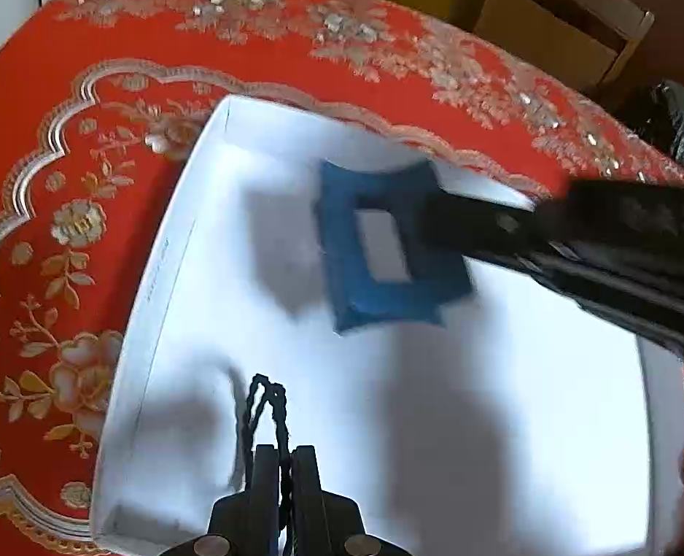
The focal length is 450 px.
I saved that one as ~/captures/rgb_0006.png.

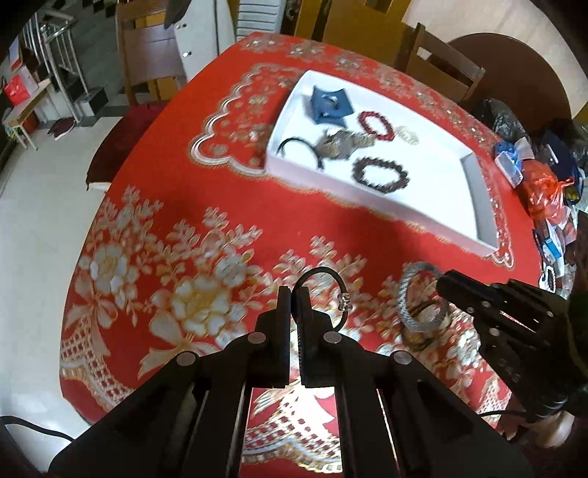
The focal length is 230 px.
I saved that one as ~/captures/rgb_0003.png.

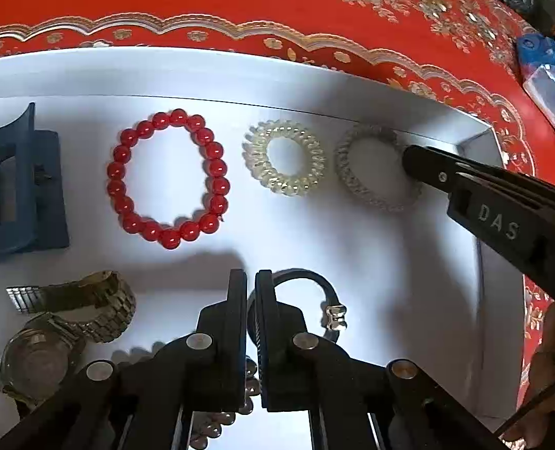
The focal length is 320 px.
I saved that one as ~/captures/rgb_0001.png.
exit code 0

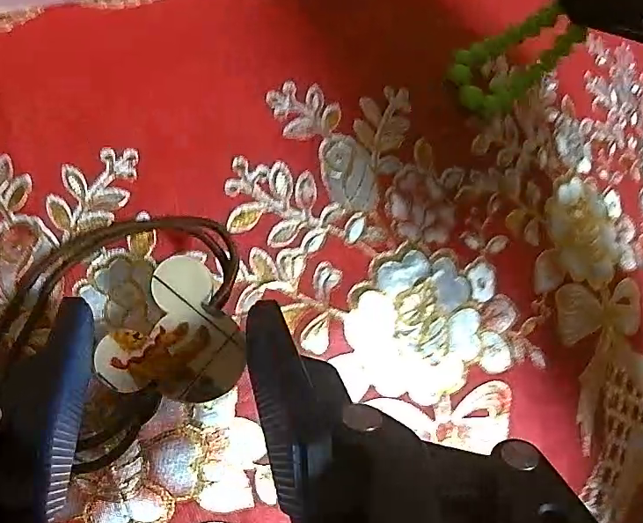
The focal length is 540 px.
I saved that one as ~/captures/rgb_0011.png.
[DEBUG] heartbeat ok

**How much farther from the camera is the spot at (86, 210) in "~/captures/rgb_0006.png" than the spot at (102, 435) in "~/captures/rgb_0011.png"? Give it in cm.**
6.0

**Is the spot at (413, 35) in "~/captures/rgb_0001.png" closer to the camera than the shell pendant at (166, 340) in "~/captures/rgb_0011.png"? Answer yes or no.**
No

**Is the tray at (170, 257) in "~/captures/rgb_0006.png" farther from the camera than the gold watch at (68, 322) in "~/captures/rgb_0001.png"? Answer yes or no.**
Yes

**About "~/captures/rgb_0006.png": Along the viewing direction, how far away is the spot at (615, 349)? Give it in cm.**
27.9

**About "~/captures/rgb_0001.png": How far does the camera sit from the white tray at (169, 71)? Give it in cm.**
13.8

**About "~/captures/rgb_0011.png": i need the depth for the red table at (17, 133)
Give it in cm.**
13.5

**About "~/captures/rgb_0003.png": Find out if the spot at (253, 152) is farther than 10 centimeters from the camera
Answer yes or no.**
Yes

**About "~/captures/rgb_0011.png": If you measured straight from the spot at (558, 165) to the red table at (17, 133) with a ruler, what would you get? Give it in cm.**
21.6

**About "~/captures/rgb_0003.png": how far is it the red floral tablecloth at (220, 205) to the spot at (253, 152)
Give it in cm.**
7.7

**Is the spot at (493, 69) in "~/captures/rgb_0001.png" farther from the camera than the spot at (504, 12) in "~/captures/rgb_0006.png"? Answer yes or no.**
No

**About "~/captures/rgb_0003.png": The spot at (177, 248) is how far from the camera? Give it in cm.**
18.5

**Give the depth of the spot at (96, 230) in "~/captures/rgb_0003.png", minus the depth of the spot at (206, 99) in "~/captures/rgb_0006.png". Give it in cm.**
-8.2

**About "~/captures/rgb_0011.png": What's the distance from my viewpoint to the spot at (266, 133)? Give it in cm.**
16.8

